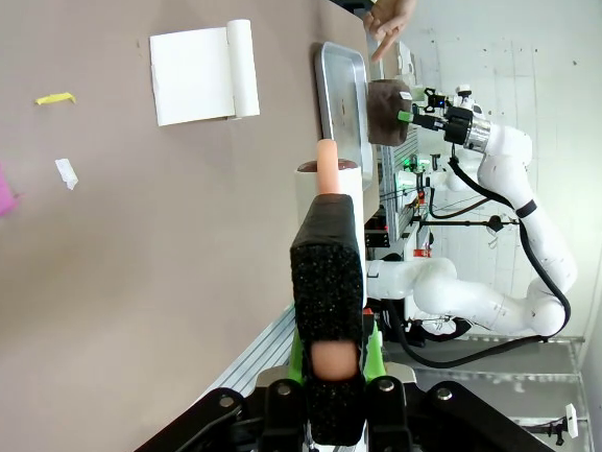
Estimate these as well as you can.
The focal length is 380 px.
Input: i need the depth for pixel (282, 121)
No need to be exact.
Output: 63 cm.
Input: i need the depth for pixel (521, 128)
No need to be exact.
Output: 309 cm.
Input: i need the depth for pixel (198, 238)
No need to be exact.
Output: 45 cm.
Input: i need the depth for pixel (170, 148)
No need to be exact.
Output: 40 cm.
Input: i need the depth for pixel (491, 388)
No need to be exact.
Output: 319 cm.
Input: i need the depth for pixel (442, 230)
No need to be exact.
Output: 372 cm.
